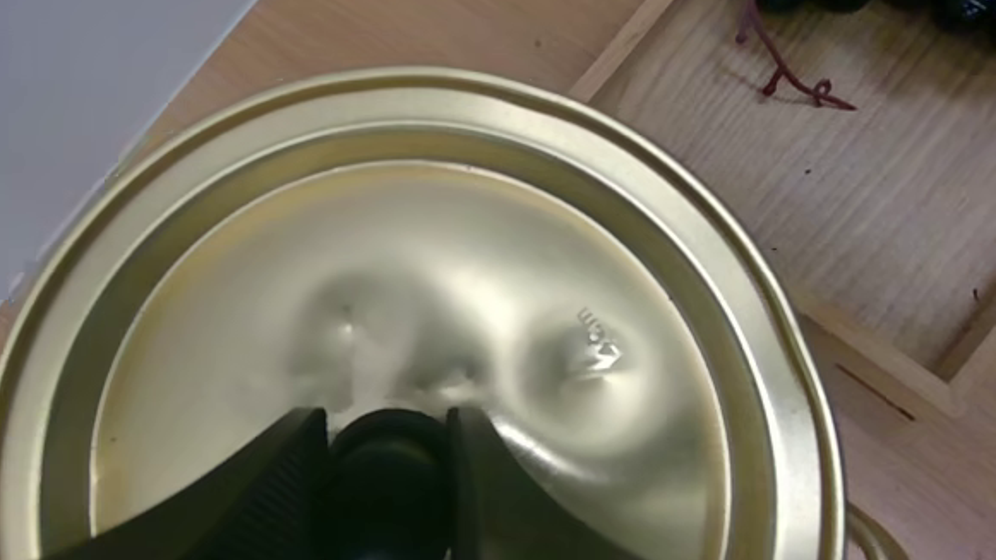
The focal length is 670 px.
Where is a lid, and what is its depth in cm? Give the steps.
Position in the image: (431, 242)
Edges: (29, 297), (823, 401)
Apparent span = √((823 − 29)² + (401 − 297)²) = 801 px
True span ≈ 16.0 cm
Depth = focal length × true span / apparent span = 670 × 16.0 / 801 = 13.4 cm
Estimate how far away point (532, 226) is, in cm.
14.1
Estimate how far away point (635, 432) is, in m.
0.137
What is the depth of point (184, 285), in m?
0.144
